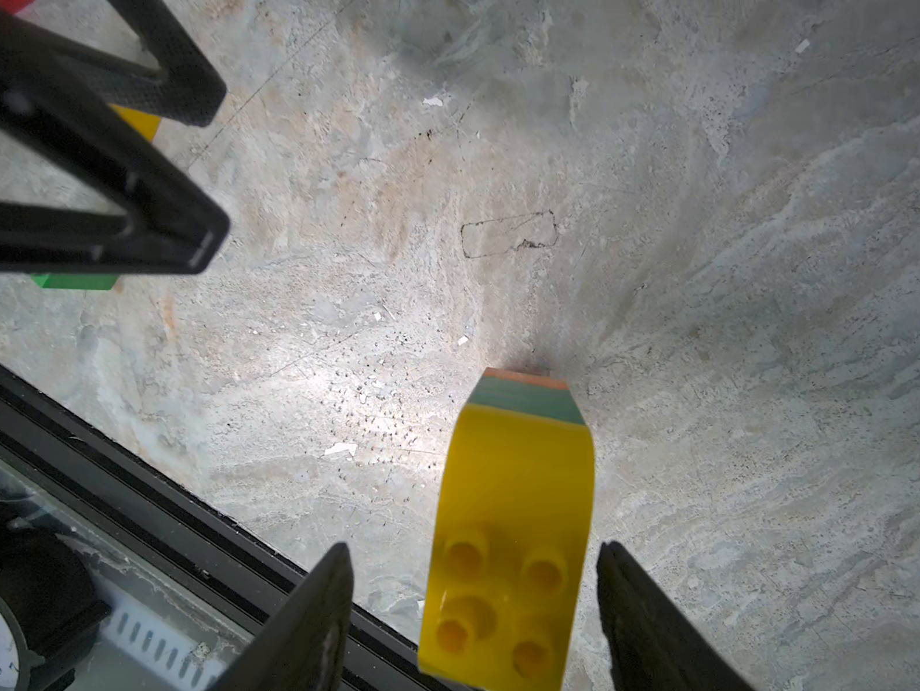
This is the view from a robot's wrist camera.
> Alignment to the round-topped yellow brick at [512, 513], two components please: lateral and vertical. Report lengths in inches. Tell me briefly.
0.4 in to the right and 0.8 in up, roughly.
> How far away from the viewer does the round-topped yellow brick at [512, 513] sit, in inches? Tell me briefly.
About 3.3 in.
